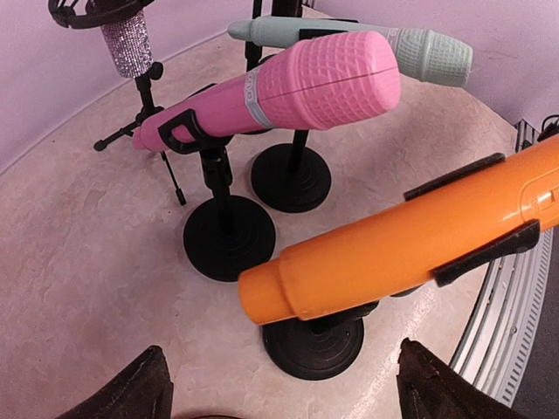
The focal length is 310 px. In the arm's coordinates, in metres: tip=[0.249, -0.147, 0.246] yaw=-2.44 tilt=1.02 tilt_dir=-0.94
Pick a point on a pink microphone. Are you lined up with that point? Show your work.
Pink microphone: at (328, 82)
Where the gripper would land if it went straight down: (260, 377)
Gap right in the picture ≈ 0.016 m
Gap up in the picture ≈ 0.096 m
Picture right, in the arm's axes = (cos(yaw), sin(yaw)) = (cos(-2.44), sin(-2.44)) = (-0.764, -0.645)
Picture up, in the arm's axes = (-sin(yaw), cos(yaw)) = (0.645, -0.764)
Move = gap right × picture right + gap up × picture up = 0.016 × (-0.764, -0.645) + 0.096 × (0.645, -0.764) = (0.050, -0.084) m
New position = tip + move = (0.249, -0.147) + (0.050, -0.084) = (0.299, -0.231) m
Distance to move = √(0.050² + (-0.084)²) = 0.098 m
Lined up (within 0.02 m)? 0.098 ≥ 0.02, so no
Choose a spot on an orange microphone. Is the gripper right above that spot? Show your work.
Orange microphone: at (486, 211)
Where the gripper would land if it went straight down: (260, 377)
Gap right in the picture ≈ 0.062 m
Gap up in the picture ≈ 0.036 m
Picture right, in the arm's axes = (cos(yaw), sin(yaw)) = (cos(-2.44), sin(-2.44)) = (-0.764, -0.645)
Picture up, in the arm's axes = (-sin(yaw), cos(yaw)) = (0.645, -0.764)
Move = gap right × picture right + gap up × picture up = 0.062 × (-0.764, -0.645) + 0.036 × (0.645, -0.764) = (-0.024, -0.067) m
New position = tip + move = (0.249, -0.147) + (-0.024, -0.067) = (0.225, -0.214) m
Distance to move = √((-0.024)² + (-0.067)²) = 0.071 m
Lined up (within 0.02 m)? 0.071 ≥ 0.02, so no
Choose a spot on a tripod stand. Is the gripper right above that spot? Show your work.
Tripod stand: at (146, 91)
Where the gripper would land if it went straight down: (260, 377)
Gap right in the picture ≈ -0.149 m
Gap up in the picture ≈ 0.296 m
Picture right, in the arm's axes = (cos(yaw), sin(yaw)) = (cos(-2.44), sin(-2.44)) = (-0.764, -0.645)
Picture up, in the arm's axes = (-sin(yaw), cos(yaw)) = (0.645, -0.764)
Move = gap right × picture right + gap up × picture up = -0.149 × (-0.764, -0.645) + 0.296 × (0.645, -0.764) = (0.305, -0.130) m
New position = tip + move = (0.249, -0.147) + (0.305, -0.130) = (0.554, -0.277) m
Distance to move = √(0.305² + (-0.130)²) = 0.332 m
Lined up (within 0.02 m)? 0.332 ≥ 0.02, so no
